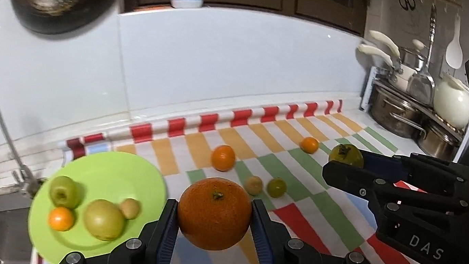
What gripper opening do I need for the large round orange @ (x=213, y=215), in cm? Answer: About 3.8 cm
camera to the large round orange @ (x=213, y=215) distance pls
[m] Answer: About 0.098 m
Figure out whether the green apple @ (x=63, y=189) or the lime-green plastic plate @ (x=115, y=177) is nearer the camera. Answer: The green apple
